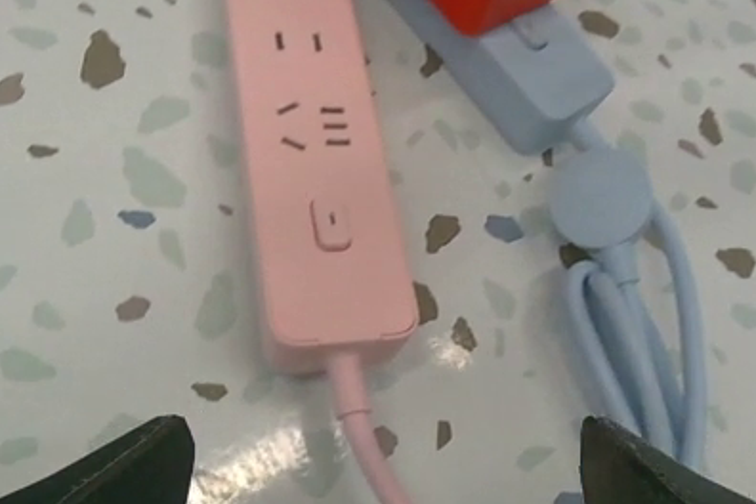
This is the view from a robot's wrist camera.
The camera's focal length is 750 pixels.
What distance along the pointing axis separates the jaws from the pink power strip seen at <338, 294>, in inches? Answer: 2.6 inches
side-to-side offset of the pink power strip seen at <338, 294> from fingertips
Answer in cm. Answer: left 1.6 centimetres
